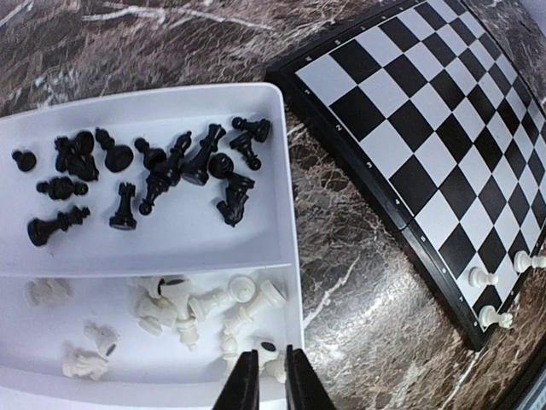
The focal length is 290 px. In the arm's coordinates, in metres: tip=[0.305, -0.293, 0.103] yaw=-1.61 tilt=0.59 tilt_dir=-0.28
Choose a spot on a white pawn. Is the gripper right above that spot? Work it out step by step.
White pawn: at (479, 278)
Spot straight below the gripper: (250, 314)
Error right in the picture ~ 0.173 m
Error up in the picture ~ 0.010 m
Picture right, in the arm's axes = (cos(yaw), sin(yaw)) = (cos(-1.61), sin(-1.61)) = (-0.039, -0.999)
Picture up, in the arm's axes = (-sin(yaw), cos(yaw)) = (0.999, -0.039)
Move = error right * picture right + error up * picture up = 0.173 * (-0.039, -0.999) + 0.010 * (0.999, -0.039) = (0.003, -0.173) m
Goal = tip + move = (0.305, -0.293) + (0.003, -0.173) = (0.308, -0.466) m
Distance to move = sqrt(0.003**2 + (-0.173)**2) = 0.173 m
Lined up (within 0.02 m)? 0.173 >= 0.02, so no
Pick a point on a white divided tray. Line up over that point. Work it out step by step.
White divided tray: at (184, 238)
Spot straight below the gripper: (250, 314)
Error right in the picture ~ -0.040 m
Error up in the picture ~ 0.047 m
Picture right, in the arm's axes = (cos(yaw), sin(yaw)) = (cos(-1.61), sin(-1.61)) = (-0.039, -0.999)
Picture up, in the arm's axes = (-sin(yaw), cos(yaw)) = (0.999, -0.039)
Move = error right * picture right + error up * picture up = -0.040 * (-0.039, -0.999) + 0.047 * (0.999, -0.039) = (0.049, 0.038) m
Goal = tip + move = (0.305, -0.293) + (0.049, 0.038) = (0.354, -0.255) m
Distance to move = sqrt(0.049**2 + 0.038**2) = 0.062 m
Already lined up (within 0.02 m)? 0.062 >= 0.02, so no
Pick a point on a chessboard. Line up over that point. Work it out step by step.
Chessboard: at (412, 96)
Spot straight below the gripper: (250, 314)
Error right in the picture ~ 0.123 m
Error up in the picture ~ 0.151 m
Picture right, in the arm's axes = (cos(yaw), sin(yaw)) = (cos(-1.61), sin(-1.61)) = (-0.039, -0.999)
Picture up, in the arm's axes = (-sin(yaw), cos(yaw)) = (0.999, -0.039)
Move = error right * picture right + error up * picture up = 0.123 * (-0.039, -0.999) + 0.151 * (0.999, -0.039) = (0.146, -0.129) m
Goal = tip + move = (0.305, -0.293) + (0.146, -0.129) = (0.451, -0.422) m
Distance to move = sqrt(0.146**2 + (-0.129)**2) = 0.195 m
Already lined up (within 0.02 m)? 0.195 >= 0.02, so no
